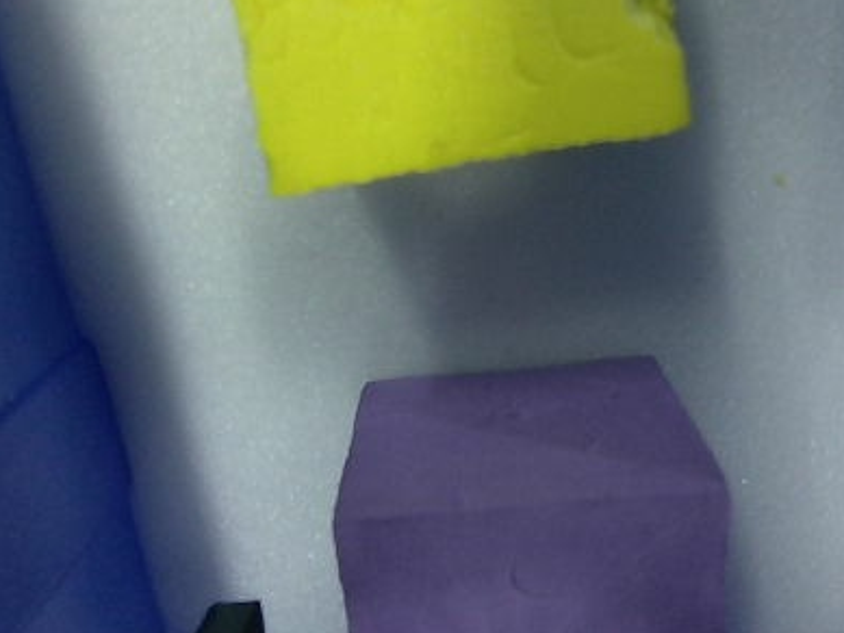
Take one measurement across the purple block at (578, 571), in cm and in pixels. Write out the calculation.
Actual size ≈ 5.8 cm
Opposite edges: (340, 576), (726, 569)
Size in the image = √((726 - 340)² + (576 - 569)²) = 386 px
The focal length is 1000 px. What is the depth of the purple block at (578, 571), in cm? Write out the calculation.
Depth = focal length × actual size / size in the image = 1000 × 5.8 / 386 = 15.0 cm
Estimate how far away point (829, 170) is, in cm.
19.9
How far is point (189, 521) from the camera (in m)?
0.21
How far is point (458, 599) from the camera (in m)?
0.15
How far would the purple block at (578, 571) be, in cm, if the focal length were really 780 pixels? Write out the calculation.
Depth = focal length × actual size / size in the image = 780 × 5.8 / 386 = 11.7 cm
